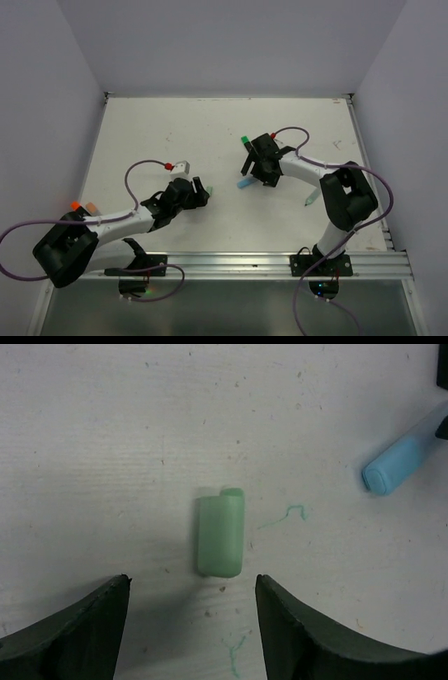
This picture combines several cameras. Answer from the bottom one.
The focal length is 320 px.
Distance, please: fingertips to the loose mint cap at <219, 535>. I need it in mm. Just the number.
25

